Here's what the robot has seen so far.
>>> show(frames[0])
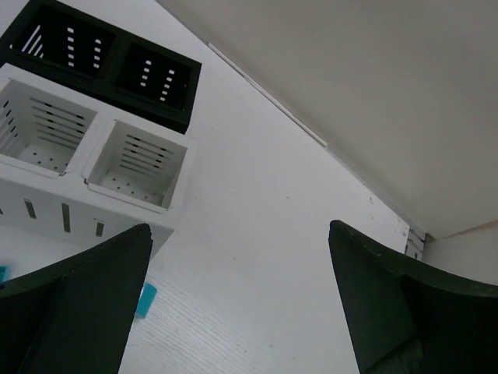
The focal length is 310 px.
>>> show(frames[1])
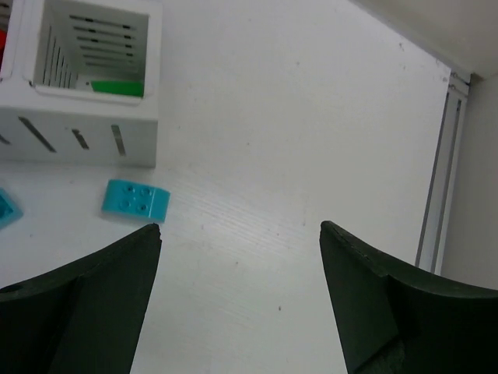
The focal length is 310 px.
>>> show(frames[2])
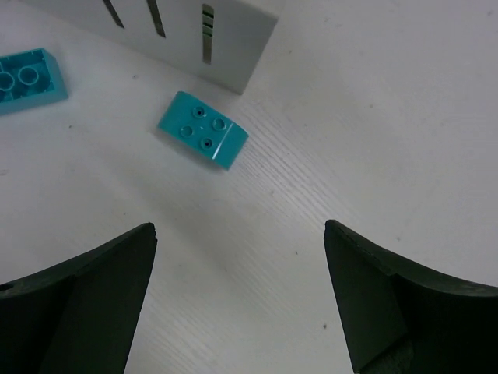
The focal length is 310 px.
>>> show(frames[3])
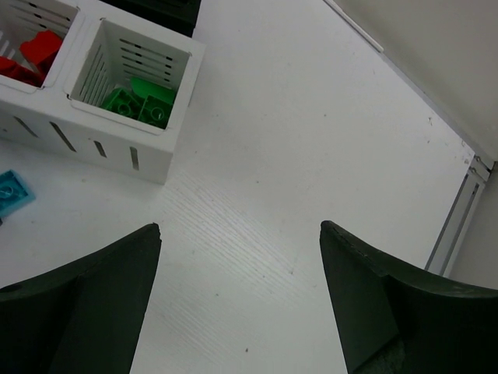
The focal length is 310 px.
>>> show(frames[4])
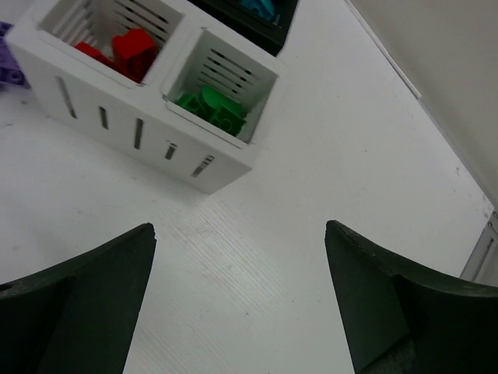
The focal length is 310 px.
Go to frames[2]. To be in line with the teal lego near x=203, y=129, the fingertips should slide 1.1 in to the left.
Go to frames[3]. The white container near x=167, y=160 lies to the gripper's left.
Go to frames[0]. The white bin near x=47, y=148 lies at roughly 14.0 in from the camera.
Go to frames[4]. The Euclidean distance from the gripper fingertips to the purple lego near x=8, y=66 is 11.7 in.
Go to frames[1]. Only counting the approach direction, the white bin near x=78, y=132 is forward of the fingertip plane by 4.5 in.
